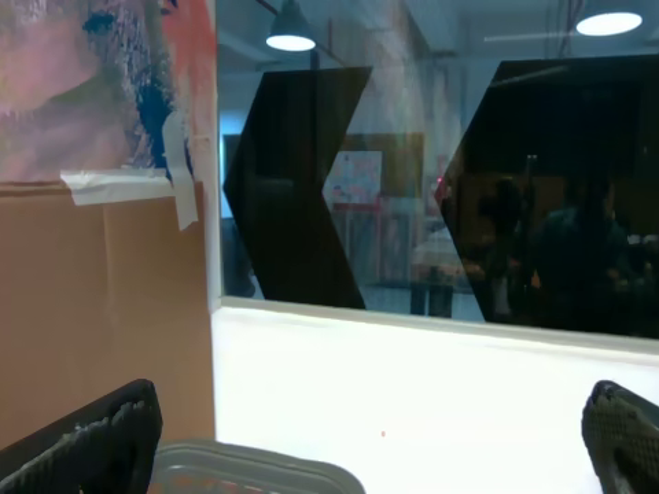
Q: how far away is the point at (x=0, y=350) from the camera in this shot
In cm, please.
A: 53
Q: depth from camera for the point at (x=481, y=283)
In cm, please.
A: 73
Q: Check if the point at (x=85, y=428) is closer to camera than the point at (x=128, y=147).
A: Yes
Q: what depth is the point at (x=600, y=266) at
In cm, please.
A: 66
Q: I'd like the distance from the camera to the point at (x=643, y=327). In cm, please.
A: 64
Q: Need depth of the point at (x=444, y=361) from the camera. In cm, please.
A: 73
